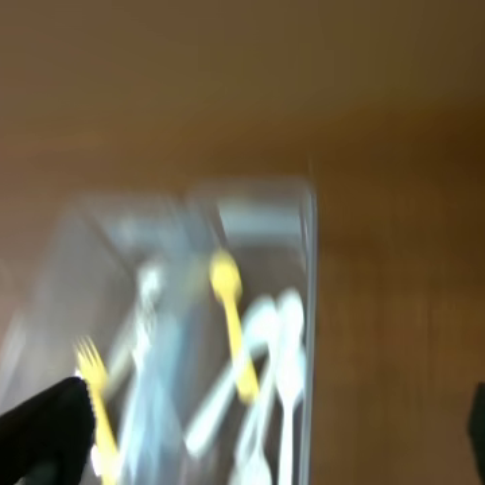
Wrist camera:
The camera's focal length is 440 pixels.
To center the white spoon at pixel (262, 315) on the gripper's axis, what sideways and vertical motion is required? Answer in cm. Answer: Left: 2.1 centimeters / down: 18.8 centimeters
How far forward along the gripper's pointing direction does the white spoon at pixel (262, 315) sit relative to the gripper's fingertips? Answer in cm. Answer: Roughly 31.1 centimeters
